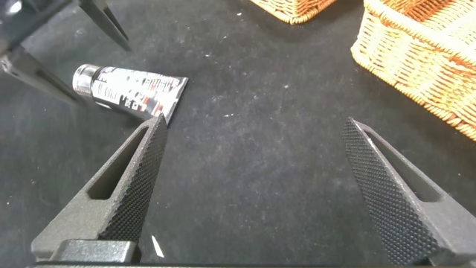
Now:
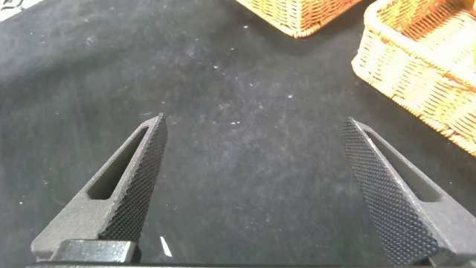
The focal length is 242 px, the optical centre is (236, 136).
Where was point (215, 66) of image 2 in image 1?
[207, 55]
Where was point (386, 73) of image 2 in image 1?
[388, 59]
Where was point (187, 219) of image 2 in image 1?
[179, 218]
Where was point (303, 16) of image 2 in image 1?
[298, 1]
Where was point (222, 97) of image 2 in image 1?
[215, 88]
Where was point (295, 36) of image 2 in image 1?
[291, 22]
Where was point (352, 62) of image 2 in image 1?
[351, 48]
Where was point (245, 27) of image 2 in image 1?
[239, 14]
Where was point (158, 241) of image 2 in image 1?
[149, 241]
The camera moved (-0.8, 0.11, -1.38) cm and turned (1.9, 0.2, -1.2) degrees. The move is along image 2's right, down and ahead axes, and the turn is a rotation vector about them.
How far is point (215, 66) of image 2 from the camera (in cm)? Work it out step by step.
In image 1: (207, 55)
Lens distortion: small
Without the rotation = (207, 55) rotated by (-1.9, -0.2, 1.2) degrees = (208, 63)
Shift in x = 208 − 215 = -7 px, too small to triangulate
Estimated depth ≈ 34.2 cm
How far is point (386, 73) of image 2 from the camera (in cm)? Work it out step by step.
In image 1: (388, 59)
Lens distortion: small
Without the rotation = (388, 59) rotated by (-1.9, -0.2, 1.2) degrees = (387, 71)
Shift in y = 71 − 73 = -2 px, too small to triangulate
Estimated depth ≈ 24.9 cm
